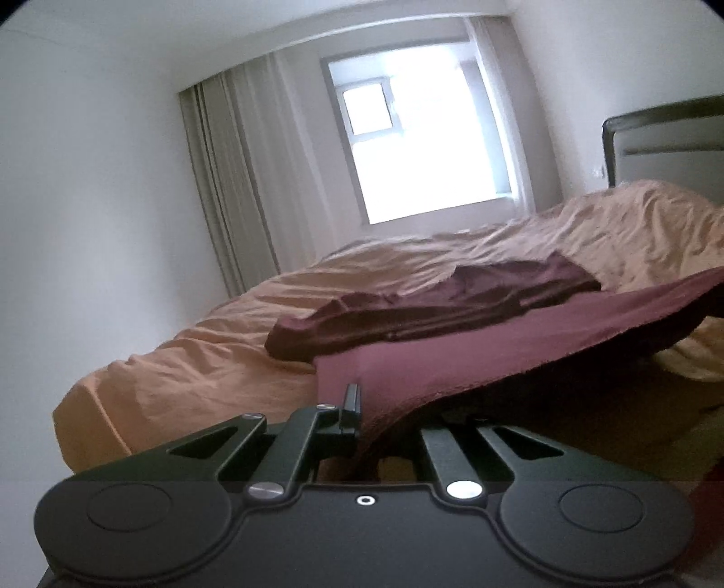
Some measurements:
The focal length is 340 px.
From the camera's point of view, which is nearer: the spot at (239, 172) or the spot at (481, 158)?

the spot at (239, 172)

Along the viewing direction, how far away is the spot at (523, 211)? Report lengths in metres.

about 2.68m

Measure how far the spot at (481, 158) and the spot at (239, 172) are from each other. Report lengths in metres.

about 2.47m

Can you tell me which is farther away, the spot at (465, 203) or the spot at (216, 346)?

the spot at (465, 203)

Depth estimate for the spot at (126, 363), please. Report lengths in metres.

about 0.46m

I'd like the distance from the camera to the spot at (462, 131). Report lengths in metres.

about 3.15m

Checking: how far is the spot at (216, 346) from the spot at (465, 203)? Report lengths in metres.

about 2.83m

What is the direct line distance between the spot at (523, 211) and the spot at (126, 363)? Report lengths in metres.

about 3.01m

